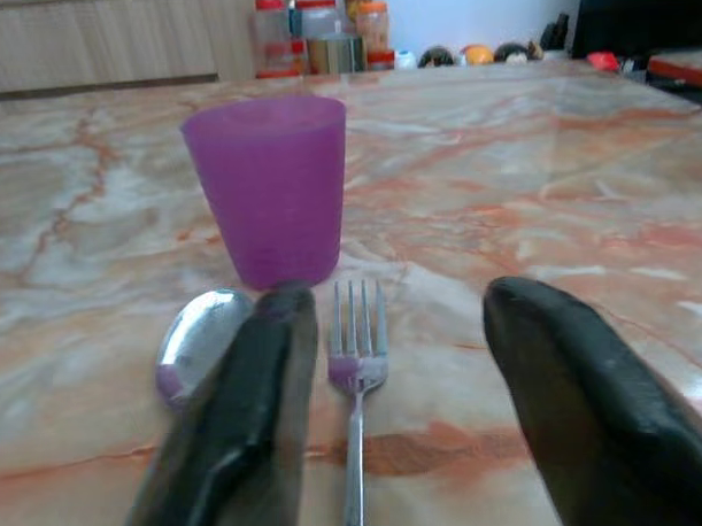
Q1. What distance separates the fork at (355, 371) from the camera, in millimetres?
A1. 175 millimeters.

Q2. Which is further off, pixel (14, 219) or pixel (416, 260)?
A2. Pixel (14, 219).

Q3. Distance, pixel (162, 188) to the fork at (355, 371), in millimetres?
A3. 264 millimeters.

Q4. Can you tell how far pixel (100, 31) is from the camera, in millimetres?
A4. 881 millimeters.

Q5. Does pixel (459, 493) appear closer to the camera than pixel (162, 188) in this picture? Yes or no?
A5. Yes.

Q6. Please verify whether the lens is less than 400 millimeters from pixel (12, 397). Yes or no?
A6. Yes.

